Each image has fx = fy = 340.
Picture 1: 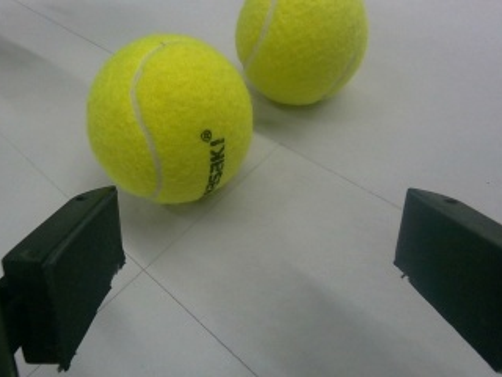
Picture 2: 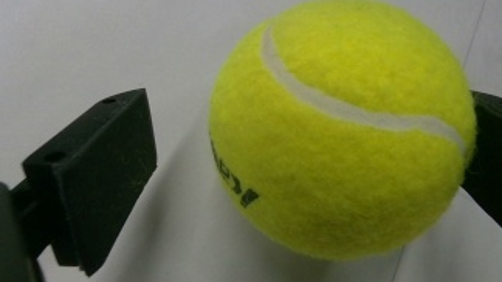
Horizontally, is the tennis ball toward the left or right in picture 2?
right
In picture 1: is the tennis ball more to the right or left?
left
